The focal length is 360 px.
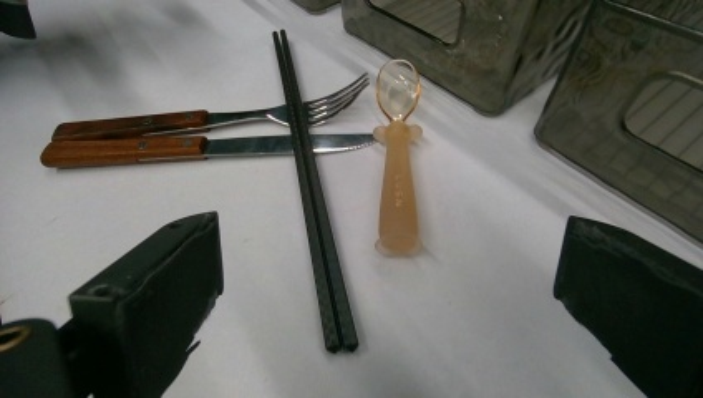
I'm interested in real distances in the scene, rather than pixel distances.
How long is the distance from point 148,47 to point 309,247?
24.6cm

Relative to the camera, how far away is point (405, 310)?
0.153 meters

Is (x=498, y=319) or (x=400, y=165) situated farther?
(x=400, y=165)

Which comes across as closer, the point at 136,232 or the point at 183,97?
the point at 136,232

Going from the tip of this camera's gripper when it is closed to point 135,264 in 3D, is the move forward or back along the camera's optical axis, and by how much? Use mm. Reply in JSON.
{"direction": "back", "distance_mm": 48}

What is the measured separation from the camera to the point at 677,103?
206 millimetres

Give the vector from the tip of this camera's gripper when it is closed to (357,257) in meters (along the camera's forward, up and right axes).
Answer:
(0.057, -0.019, -0.006)

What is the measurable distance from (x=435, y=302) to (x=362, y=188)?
0.070m

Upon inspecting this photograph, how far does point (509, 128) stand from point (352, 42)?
0.451ft

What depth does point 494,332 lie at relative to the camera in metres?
0.144

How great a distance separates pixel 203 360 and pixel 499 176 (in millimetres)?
165

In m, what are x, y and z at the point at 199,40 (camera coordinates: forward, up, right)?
(0.297, 0.133, -0.125)

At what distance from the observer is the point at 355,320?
15.2cm

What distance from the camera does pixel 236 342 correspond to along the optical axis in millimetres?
151

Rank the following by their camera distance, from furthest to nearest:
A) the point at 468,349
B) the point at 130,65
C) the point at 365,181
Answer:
the point at 130,65
the point at 365,181
the point at 468,349

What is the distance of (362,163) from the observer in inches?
7.98

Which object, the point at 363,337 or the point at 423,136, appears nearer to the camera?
the point at 363,337

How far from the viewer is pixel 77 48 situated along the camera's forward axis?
308mm

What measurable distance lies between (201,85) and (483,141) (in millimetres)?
198

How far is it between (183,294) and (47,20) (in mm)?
422

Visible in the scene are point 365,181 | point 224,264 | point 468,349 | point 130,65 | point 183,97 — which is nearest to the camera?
point 468,349

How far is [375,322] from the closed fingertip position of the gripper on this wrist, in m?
0.058

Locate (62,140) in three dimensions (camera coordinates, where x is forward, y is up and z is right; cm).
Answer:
(22.5, 3.8, -18.2)

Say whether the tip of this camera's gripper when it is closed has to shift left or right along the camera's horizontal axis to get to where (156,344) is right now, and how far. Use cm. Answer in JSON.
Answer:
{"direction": "left", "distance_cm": 4.4}

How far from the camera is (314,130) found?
0.221 meters

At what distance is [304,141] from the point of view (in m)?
0.209

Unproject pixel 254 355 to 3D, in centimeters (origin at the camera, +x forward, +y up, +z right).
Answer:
(14.7, -6.4, -4.0)
